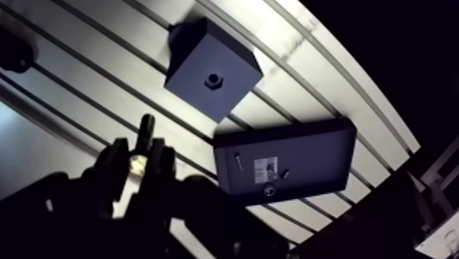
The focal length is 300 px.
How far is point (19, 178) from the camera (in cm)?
47.2
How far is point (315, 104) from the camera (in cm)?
39.5
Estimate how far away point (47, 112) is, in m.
0.414
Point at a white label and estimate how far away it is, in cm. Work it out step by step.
Position in the image: (266, 169)
Endpoints: (254, 170), (277, 170)
Apparent size = 277 − 254 = 23 px
Physical size ≈ 3.6 cm
Distance from the camera = focal length × physical size ÷ apparent size = 300 × 3.6 ÷ 23 = 47.0 cm
